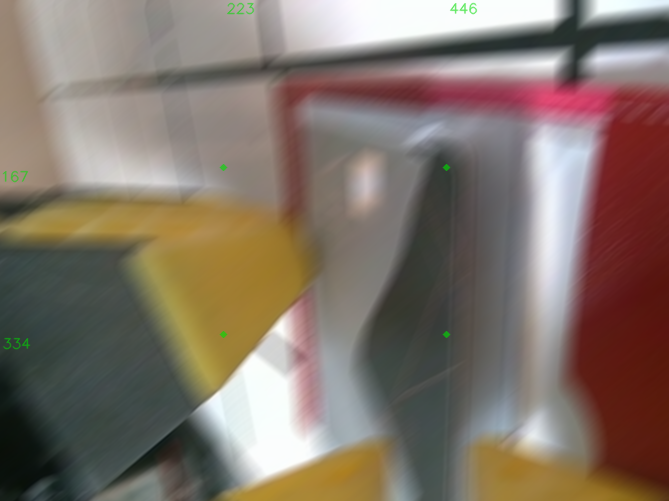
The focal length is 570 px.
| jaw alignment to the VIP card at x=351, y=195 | 0.6 inches left; 1.3 inches up. |
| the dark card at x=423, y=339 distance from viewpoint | 4.0 inches. |
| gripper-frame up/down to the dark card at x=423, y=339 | 0.5 inches up. |
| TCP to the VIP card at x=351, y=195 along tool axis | 1.6 inches. |
